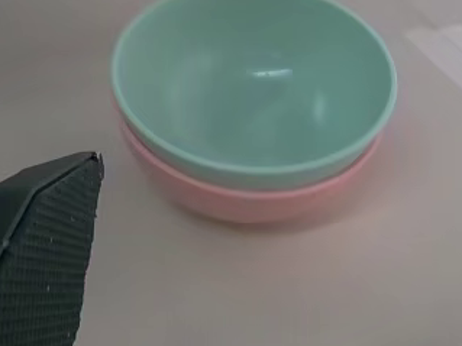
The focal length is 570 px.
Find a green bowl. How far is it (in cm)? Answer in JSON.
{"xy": [254, 84], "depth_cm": 33.7}
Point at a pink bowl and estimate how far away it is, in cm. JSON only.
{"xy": [209, 200], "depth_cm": 25.6}
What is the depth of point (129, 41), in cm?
28.2
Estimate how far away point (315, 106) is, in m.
0.33
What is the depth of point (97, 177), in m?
0.10
